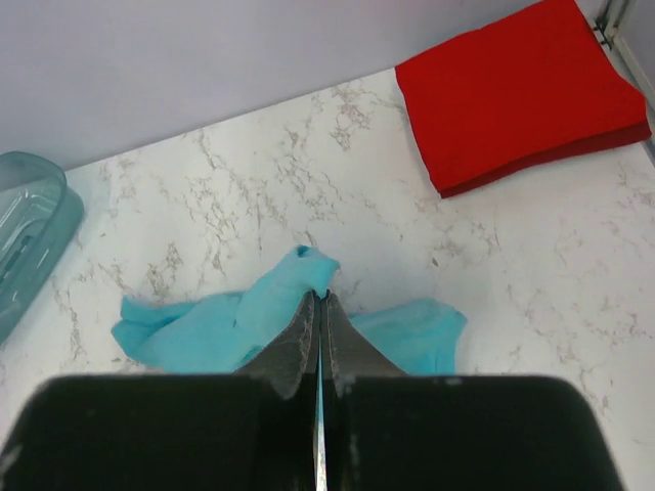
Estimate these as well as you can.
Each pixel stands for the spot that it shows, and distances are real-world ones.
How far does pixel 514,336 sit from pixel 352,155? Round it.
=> Roughly 0.33 m.
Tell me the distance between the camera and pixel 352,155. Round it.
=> Around 0.61 m.
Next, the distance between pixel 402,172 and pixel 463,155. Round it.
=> approx 0.12 m
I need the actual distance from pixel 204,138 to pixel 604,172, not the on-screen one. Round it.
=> Roughly 0.61 m in a straight line.
